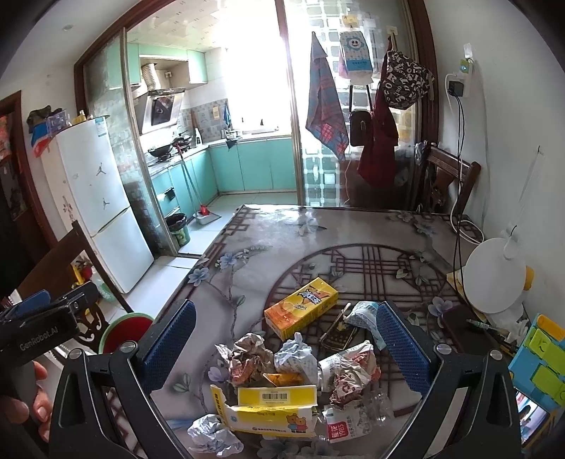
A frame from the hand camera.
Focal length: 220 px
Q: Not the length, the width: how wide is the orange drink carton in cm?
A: roughly 6.5 centimeters
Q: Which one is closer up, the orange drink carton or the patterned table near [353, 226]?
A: the orange drink carton
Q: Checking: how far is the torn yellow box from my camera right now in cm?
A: roughly 19.9 centimeters
